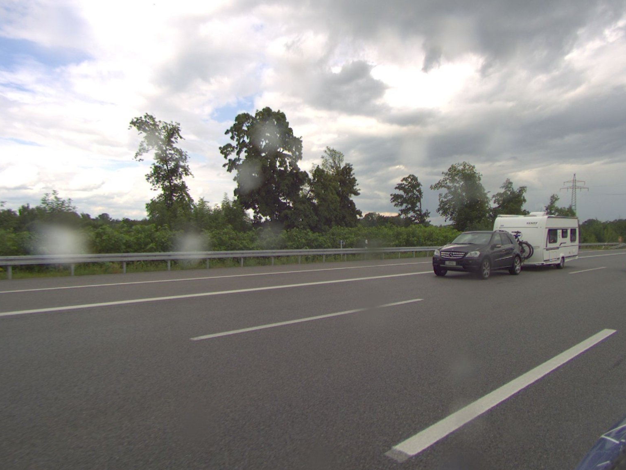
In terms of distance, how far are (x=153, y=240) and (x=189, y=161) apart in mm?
10641

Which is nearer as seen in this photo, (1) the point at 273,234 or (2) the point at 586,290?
(2) the point at 586,290

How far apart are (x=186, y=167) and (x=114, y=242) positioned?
43.9 feet

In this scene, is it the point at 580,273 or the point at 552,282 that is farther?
the point at 580,273

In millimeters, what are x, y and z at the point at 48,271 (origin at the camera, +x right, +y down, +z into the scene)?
(-10658, 1427, 15736)

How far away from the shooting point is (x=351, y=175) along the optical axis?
40356mm

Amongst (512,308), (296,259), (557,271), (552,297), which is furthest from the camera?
(296,259)

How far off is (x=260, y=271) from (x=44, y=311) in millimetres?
9490

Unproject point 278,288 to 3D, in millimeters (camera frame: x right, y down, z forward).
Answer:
(-977, 1435, 11260)

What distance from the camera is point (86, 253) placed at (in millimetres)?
17880

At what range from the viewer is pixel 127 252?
54.8 feet

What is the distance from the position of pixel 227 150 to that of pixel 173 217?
7.36 metres

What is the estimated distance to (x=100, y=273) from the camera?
15.5m

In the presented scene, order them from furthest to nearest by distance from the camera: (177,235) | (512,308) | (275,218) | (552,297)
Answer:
(275,218)
(177,235)
(552,297)
(512,308)

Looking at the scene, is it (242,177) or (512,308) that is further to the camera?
(242,177)

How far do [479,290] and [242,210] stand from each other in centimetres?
2494

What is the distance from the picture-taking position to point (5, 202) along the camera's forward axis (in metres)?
18.3

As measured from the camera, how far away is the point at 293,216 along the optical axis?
30.4m

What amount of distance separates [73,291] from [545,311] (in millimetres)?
10945

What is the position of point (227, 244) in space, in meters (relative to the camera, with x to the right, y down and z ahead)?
(-4.86, 0.49, 22.78)

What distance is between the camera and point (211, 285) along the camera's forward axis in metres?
11.8

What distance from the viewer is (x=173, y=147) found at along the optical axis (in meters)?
31.3

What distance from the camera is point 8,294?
961 cm
